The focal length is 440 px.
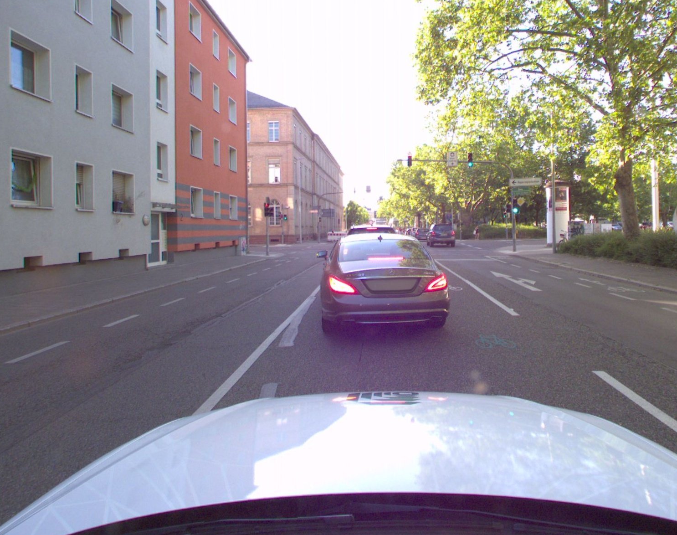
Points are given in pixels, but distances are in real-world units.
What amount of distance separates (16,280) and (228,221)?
13.9 meters

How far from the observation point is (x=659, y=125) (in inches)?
606

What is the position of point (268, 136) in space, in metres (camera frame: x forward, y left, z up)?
(44.52, 6.96, 13.15)

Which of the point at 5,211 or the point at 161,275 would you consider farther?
the point at 161,275

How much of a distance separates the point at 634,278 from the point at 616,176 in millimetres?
6137

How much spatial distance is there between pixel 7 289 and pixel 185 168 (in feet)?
32.1

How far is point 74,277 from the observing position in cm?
1317

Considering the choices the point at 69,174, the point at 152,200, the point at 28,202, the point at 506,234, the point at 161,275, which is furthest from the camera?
the point at 506,234

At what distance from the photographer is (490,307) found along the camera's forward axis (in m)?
8.17

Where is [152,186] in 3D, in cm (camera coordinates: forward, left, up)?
(1693, 686, 306)

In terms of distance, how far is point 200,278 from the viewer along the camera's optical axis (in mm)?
15454

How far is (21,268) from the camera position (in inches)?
453

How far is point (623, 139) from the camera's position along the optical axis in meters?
14.8

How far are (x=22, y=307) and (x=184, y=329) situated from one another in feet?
14.7

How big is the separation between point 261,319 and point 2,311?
5.37m

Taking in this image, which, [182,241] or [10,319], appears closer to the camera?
[10,319]

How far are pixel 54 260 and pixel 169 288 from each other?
2.83 metres

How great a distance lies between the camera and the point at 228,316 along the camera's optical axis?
8.35 m

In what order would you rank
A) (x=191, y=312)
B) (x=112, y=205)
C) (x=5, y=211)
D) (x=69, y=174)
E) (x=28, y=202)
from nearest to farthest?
1. (x=191, y=312)
2. (x=5, y=211)
3. (x=28, y=202)
4. (x=69, y=174)
5. (x=112, y=205)

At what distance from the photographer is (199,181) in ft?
68.8

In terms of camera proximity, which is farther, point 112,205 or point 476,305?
point 112,205

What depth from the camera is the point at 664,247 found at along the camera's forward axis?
1295cm

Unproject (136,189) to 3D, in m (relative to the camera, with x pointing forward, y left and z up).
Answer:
(15.83, 6.94, 2.71)
